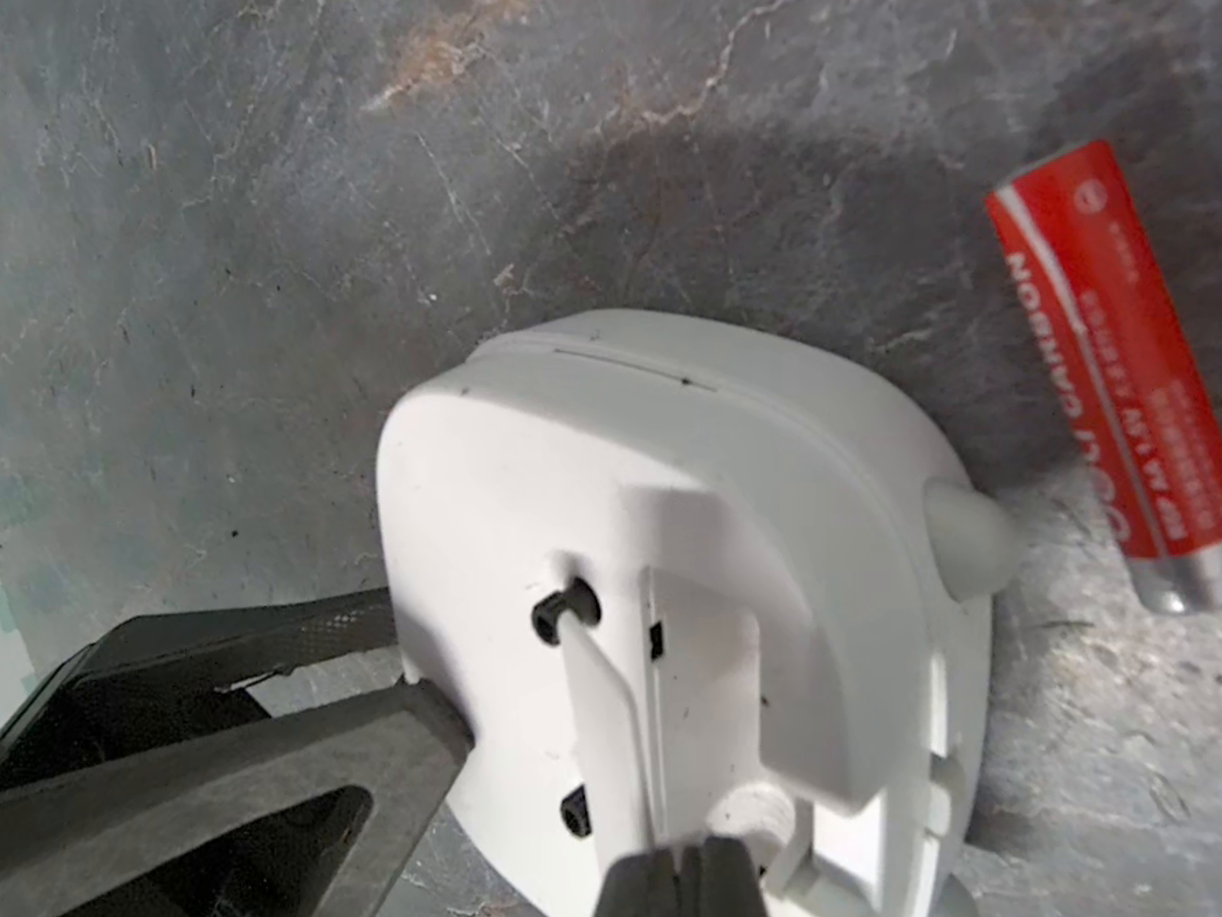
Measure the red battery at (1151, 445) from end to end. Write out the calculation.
Actual span: about 4.7 cm
Edges: (1042, 163), (1214, 607)
Span in the image = sqrt((1214 - 1042)^2 + (607 - 163)^2) = 476 px
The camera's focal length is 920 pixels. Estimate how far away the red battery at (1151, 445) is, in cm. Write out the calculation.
Depth = focal length * actual span / span in the image = 920 * 4.7 / 476 = 9.1 cm
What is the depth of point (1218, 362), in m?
0.101
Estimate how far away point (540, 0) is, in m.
0.148
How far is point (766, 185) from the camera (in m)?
0.131
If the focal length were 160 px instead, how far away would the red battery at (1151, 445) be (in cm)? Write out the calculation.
Depth = focal length * actual span / span in the image = 160 * 4.7 / 476 = 1.6 cm
